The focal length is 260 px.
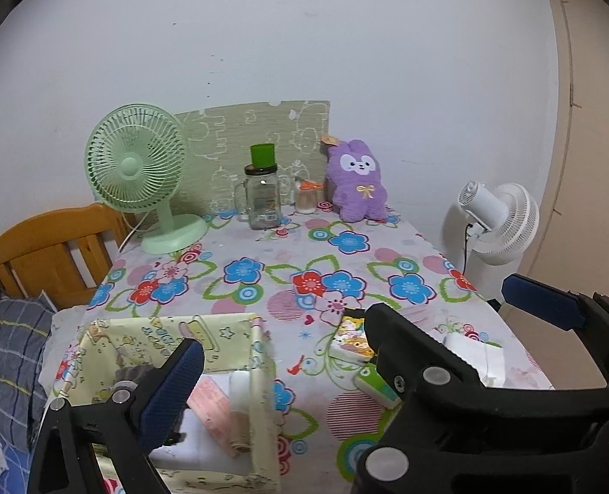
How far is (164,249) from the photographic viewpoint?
520 mm

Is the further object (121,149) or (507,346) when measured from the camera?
(121,149)

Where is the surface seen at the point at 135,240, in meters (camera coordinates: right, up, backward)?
(-0.436, 0.024, -0.581)

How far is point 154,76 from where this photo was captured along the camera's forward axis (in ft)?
1.55

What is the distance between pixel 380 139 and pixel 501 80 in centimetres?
57.4

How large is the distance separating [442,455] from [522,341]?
155.7 centimetres

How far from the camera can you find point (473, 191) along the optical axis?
25.50 inches

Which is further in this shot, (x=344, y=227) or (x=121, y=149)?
(x=344, y=227)

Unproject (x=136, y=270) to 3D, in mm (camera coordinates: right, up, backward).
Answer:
(-349, -43, -466)

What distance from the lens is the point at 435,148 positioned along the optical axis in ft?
2.34

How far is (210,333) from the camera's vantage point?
0.23 meters

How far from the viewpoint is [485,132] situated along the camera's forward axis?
0.70m

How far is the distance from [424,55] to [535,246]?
1011mm

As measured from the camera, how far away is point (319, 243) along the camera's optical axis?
0.53m

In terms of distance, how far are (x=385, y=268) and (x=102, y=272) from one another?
814mm

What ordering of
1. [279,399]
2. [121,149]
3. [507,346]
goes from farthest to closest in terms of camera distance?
1. [121,149]
2. [507,346]
3. [279,399]

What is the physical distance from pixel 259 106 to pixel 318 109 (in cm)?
14.9

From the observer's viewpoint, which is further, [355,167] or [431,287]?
[355,167]

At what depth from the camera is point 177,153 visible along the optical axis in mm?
417

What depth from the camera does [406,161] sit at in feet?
2.37

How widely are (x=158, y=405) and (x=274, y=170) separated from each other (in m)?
0.52

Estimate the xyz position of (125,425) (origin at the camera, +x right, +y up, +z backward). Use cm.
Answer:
(-5.4, -5.1, -5.1)

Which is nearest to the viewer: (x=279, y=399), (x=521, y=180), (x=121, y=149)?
(x=279, y=399)
